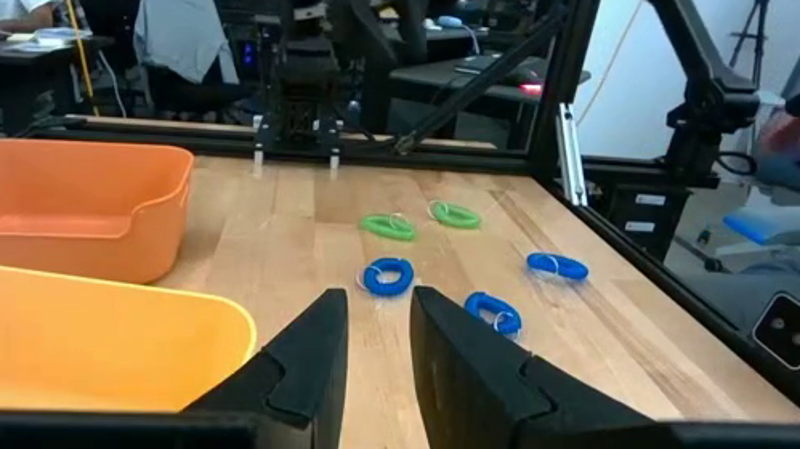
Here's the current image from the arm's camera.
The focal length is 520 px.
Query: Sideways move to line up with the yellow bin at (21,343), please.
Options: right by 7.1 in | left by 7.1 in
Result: left by 7.1 in
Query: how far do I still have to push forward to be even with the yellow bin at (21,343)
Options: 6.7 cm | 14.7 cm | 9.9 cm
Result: 14.7 cm
